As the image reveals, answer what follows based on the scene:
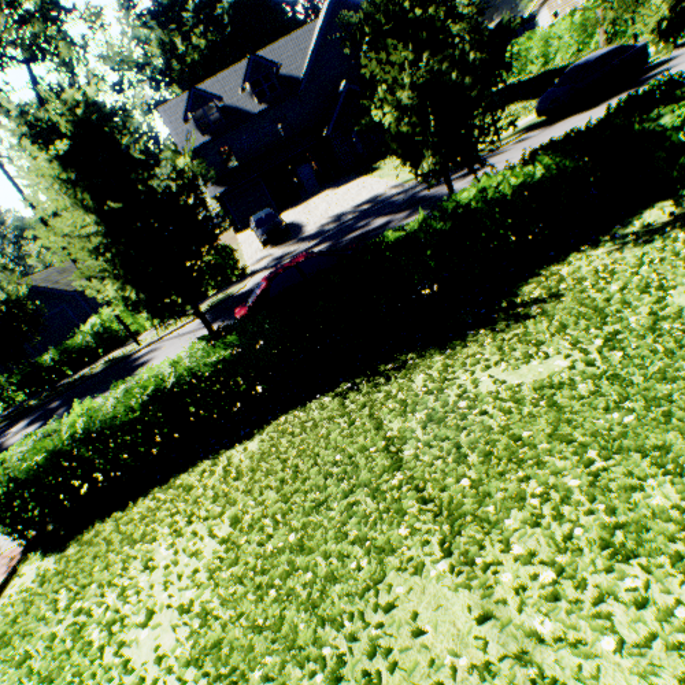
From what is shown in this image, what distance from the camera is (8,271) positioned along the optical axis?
6871cm

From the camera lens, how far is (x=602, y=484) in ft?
10.9

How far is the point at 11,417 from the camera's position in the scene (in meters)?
20.8

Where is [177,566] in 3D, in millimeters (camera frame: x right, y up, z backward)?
(-2047, -2790, -5201)

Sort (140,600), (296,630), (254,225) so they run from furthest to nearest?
(254,225), (140,600), (296,630)

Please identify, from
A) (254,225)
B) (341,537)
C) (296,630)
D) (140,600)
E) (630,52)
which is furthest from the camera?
(254,225)

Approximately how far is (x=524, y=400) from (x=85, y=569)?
21.8 ft

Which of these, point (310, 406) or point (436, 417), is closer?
point (436, 417)

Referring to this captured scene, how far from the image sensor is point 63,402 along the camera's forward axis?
61.6 feet

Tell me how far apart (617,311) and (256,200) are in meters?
35.3

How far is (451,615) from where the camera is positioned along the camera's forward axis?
9.48 ft

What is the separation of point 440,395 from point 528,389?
1185 mm

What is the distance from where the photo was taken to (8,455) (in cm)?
868

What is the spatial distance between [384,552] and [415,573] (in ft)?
1.46

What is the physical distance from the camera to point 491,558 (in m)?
3.18

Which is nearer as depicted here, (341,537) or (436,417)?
(341,537)

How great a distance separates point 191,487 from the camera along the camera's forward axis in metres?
7.11

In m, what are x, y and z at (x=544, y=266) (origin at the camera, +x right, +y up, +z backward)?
(3.69, 1.35, -8.19)

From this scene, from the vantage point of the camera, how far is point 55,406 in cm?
1886

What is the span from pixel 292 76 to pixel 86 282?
3289 centimetres

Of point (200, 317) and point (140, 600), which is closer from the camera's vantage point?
point (140, 600)

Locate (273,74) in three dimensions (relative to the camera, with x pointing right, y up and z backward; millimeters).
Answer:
(-5289, 20206, -35116)

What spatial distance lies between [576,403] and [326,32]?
3892 cm
